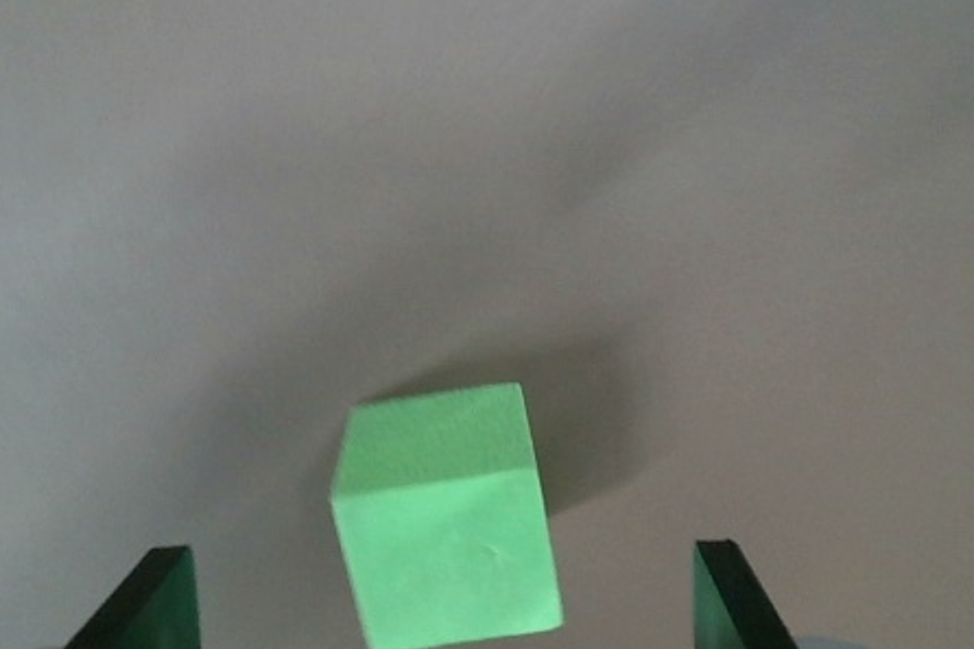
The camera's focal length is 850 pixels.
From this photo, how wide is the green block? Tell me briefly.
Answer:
The width of the green block is 5.5 cm.
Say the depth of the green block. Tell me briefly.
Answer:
The z-distance from the camera to the green block is 22.4 cm.
